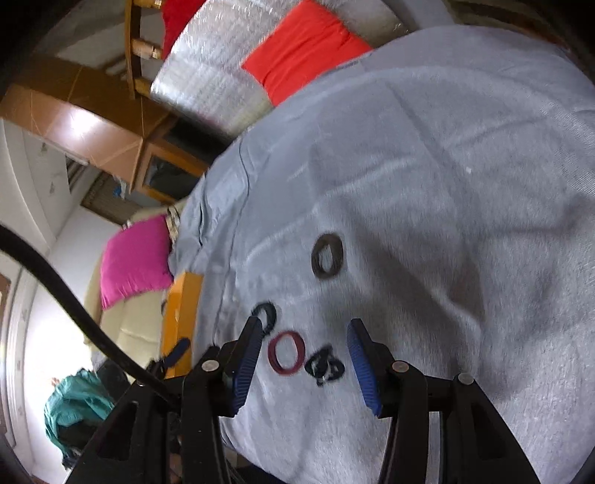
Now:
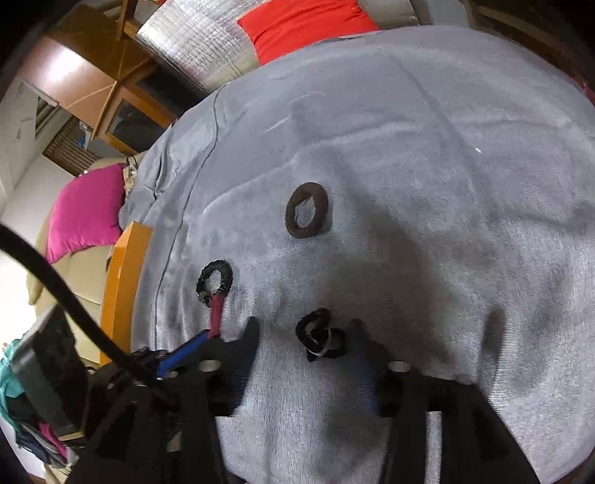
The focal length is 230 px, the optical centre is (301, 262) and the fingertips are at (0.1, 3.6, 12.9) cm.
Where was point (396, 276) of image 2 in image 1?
[399, 305]
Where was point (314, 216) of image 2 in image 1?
[333, 261]
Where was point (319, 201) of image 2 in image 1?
[335, 249]
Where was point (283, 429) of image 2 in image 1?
[319, 433]
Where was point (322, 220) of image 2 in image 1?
[340, 263]
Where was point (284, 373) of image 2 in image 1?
[319, 389]
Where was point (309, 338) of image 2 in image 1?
[337, 360]
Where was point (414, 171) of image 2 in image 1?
[411, 208]
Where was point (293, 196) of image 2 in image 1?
[316, 245]
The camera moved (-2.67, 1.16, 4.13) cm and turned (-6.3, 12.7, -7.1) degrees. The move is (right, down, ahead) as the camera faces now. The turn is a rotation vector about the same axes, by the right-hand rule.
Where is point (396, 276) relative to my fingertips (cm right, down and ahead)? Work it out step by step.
Same point in image 1: (399, 305)
Lens distortion: small
Without the rotation = (399, 305) rotated by (6.3, -12.7, 7.1) degrees = (338, 285)
Shift in x = 338 - 396 = -58 px
Pixels from centre = 338 - 301 = 37 px
Depth = (focal length * move right - pixels from centre * move ahead) / shift = (230 * (-2.67) - 37 * 4.13) / (-58) = (-614.1 - 152.81) / (-58) = -766.91 / (-58) = 13.2 cm
Right of the camera ~ 5.8 cm
Down from the camera ~ 0.9 cm
From the fingertips = (right, down, depth) - fingertips = (5.8, 0.9, 13.2) - (0.1, 3.6, 12.9) = (5.7, -2.7, 0.3) cm
Between the fingers? no
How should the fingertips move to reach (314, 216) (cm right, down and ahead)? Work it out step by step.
Same point in image 1: (333, 261)
Lens distortion: small
Without the rotation = (333, 261) rotated by (6.3, -12.7, 7.1) degrees = (283, 236)
Shift in x = 283 - 314 = -31 px
Pixels from centre = 283 - 301 = -18 px
Depth = (focal length * move right - pixels from centre * move ahead) / shift = (230 * (-2.67) - (-18) * 4.13) / (-31) = (-614.1 - (-74.34)) / (-31) = -539.76 / (-31) = 17.4 cm
Right of the camera = (x - centre x) * depth / focal length = (314 - 301) * 17.4 / 230 = 1.0 cm
Down from the camera = (y - centre y) * depth / focal length = (216 - 262) * 17.4 / 230 = -3.5 cm
From the fingertips = (right, down, depth) - fingertips = (1.0, -3.5, 17.4) - (0.1, 3.6, 12.9) = (0.9, -7.1, 4.5) cm
Between the fingers? no
